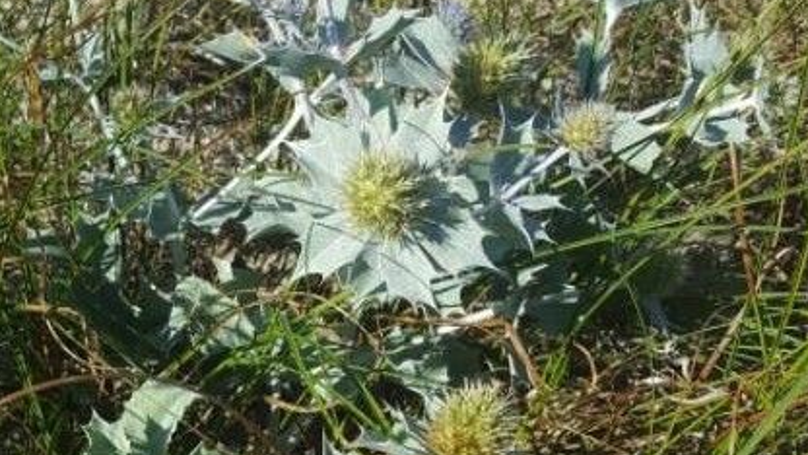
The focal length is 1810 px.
Measured from the camera, pixel (498, 438) is 661mm away.
Pixel (469, 413) is at a depth of 656mm.
Pixel (566, 271) and the leaf rosette at (387, 207) are 117mm apart.
Pixel (498, 438) and pixel (469, 413) sit about 15mm from each other.
